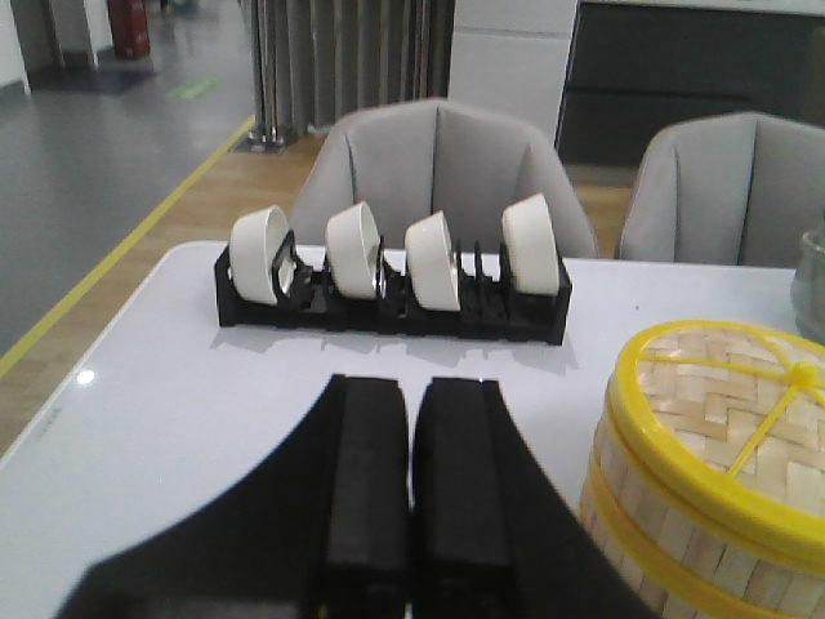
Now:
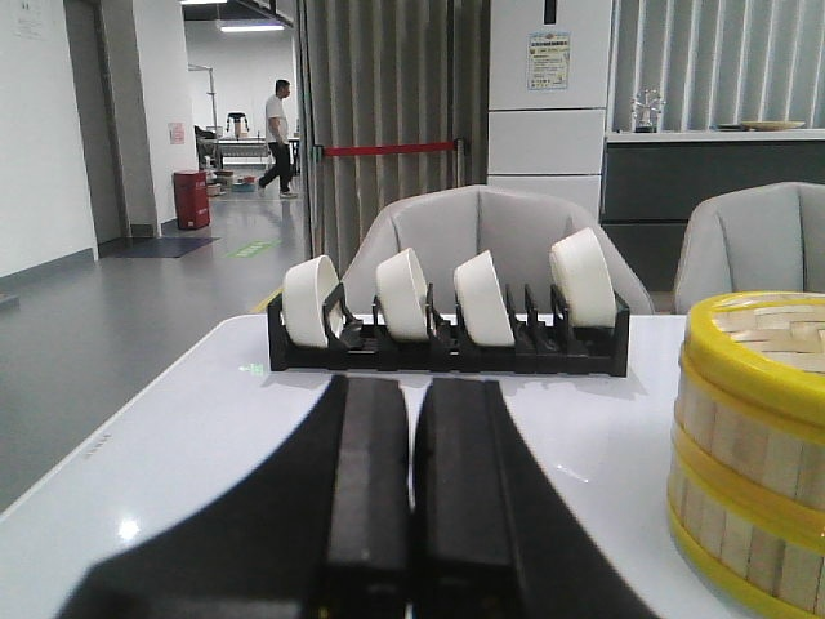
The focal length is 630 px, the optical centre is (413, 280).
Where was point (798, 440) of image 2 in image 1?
[691, 524]
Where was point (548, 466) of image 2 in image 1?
hidden
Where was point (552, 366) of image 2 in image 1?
[494, 332]
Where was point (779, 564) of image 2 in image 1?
[661, 604]
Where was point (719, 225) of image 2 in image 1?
[674, 159]
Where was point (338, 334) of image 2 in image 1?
[287, 289]
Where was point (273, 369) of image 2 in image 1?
[222, 324]
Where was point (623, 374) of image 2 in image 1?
[559, 342]
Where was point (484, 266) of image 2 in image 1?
[435, 232]
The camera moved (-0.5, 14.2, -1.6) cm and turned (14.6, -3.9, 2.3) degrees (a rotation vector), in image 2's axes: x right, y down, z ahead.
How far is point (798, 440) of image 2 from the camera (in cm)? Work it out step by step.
Match in image 1: (691, 524)
Lens distortion: small
Without the rotation = (691, 524) rotated by (-14.6, 3.9, -2.3) degrees = (806, 733)
Parallax in y = 733 - 440 = 293 px
Pixels from centre = 733 - 280 = 453 px
Depth = (focal length * move down - pixels from centre * move ahead) / parallax = (630 * 14.2 - 453 * (-1.6)) / 293 = (8946 - (-724.8)) / 293 = 9670.8 / 293 = 33.0 cm
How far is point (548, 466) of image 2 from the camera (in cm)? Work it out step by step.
Match in image 1: hidden, so can't triangulate
Estimated depth ~ 52.9 cm
